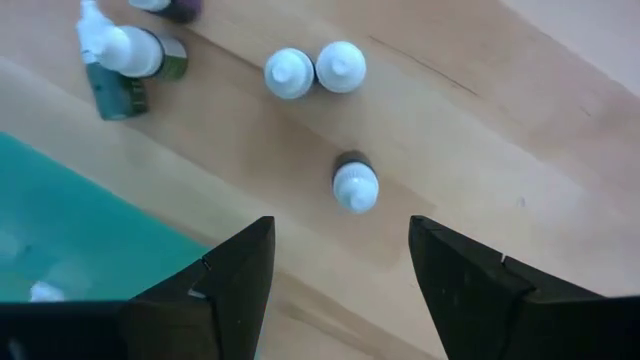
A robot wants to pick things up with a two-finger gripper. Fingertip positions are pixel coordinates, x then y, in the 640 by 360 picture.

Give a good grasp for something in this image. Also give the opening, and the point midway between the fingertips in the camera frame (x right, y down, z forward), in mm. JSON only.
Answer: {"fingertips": [[312, 22], [326, 120]], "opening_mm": 39, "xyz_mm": [1, -43, 133]}

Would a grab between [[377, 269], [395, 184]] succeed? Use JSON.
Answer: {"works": false, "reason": "slips"}

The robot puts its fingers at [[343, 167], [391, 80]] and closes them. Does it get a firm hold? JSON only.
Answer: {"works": false, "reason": "finger_hits_object"}

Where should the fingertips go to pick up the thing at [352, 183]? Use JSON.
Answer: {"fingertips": [[310, 181], [397, 162]]}

